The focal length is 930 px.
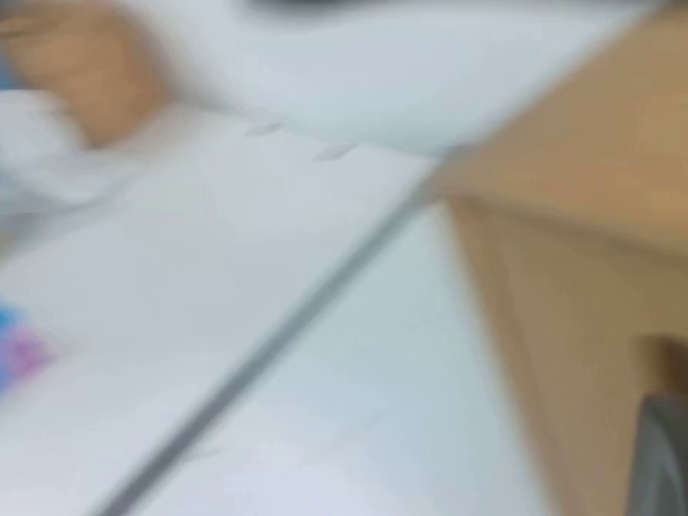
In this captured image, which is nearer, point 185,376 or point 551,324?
point 551,324

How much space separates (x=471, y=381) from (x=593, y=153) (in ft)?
1.39

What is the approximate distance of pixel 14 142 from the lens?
3.697 ft

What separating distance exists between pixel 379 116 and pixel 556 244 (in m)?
0.75

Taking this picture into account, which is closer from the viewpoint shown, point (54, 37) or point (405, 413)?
point (405, 413)

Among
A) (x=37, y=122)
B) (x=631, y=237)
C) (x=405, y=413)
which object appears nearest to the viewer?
(x=631, y=237)

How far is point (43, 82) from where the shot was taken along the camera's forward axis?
119.3 centimetres

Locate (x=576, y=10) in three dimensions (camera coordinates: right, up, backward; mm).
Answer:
(167, 178, -678)

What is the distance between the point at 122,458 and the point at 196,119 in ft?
2.10

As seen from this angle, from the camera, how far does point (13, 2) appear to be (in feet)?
5.06

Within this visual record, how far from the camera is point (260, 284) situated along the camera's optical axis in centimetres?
81.0

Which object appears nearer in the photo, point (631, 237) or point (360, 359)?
point (631, 237)

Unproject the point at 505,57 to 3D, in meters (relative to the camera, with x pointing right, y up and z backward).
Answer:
(0.130, 0.161, -0.757)

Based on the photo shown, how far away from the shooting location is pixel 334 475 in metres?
0.58

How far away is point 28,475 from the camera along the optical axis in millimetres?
690

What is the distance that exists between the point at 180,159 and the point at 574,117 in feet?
3.09

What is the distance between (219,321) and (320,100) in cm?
32.2

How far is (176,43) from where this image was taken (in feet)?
3.90

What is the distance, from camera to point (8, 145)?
112.1 cm

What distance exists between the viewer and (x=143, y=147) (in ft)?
3.94

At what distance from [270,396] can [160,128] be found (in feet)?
2.15

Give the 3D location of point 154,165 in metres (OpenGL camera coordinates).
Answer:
(-0.229, 0.112, -1.131)

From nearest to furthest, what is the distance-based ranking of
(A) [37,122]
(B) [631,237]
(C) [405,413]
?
(B) [631,237] → (C) [405,413] → (A) [37,122]
